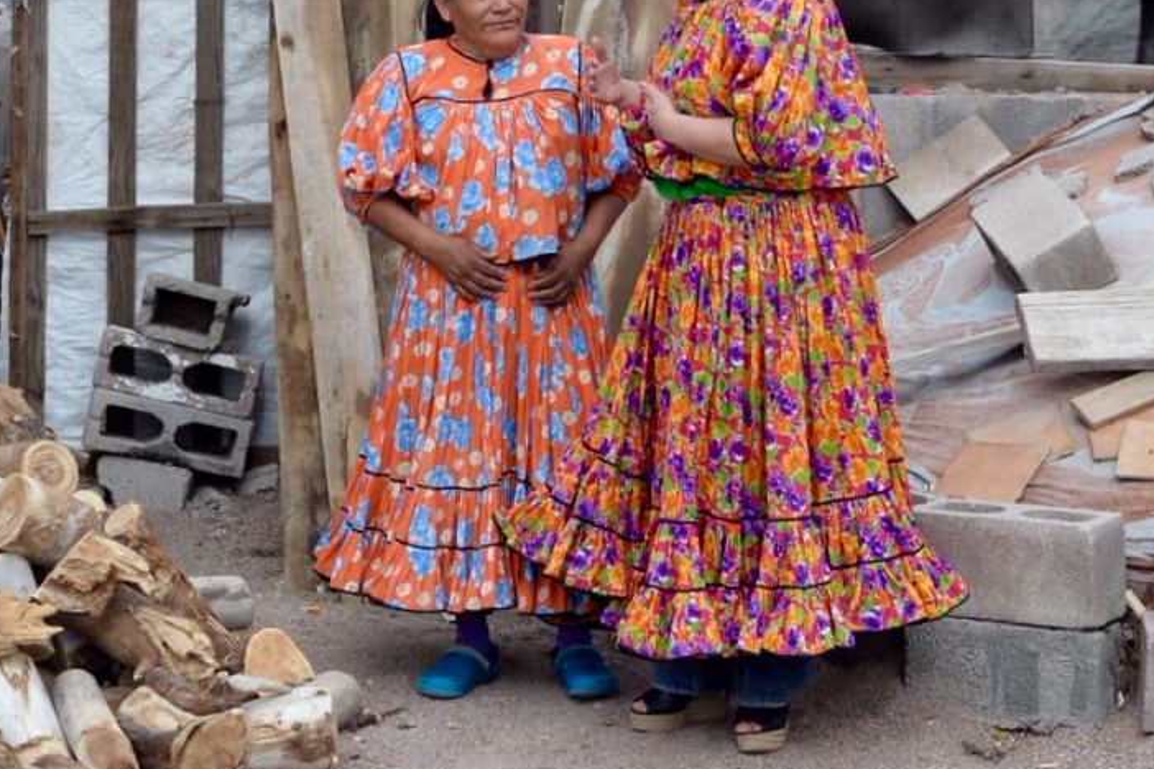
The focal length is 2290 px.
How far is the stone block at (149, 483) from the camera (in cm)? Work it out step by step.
Opposite edges: (94, 474), (190, 489)
True size: about 30.7 cm
Size in the image = sqrt((190 - 94)^2 + (489 - 474)^2) = 97 px
Depth = focal length * true size / size in the image = 2290 * 30.7 / 97 = 724.8 cm
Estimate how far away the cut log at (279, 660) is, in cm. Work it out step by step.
Opposite edges: (241, 674), (316, 674)
True size: about 16.2 cm
Size in the image = 316 - 241 = 75 px
Depth = focal length * true size / size in the image = 2290 * 16.2 / 75 = 494.6 cm
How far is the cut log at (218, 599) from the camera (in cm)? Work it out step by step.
Opposite edges: (205, 575), (248, 629)
True size: about 16.4 cm
Size in the image = sqrt((248 - 205)^2 + (629 - 575)^2) = 69 px
Depth = focal length * true size / size in the image = 2290 * 16.4 / 69 = 544.3 cm
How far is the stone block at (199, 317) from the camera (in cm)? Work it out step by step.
Opposite edges: (145, 281), (247, 304)
True size: about 33.2 cm
Size in the image = sqrt((247 - 145)^2 + (304 - 281)^2) = 105 px
Depth = focal length * true size / size in the image = 2290 * 33.2 / 105 = 724.1 cm
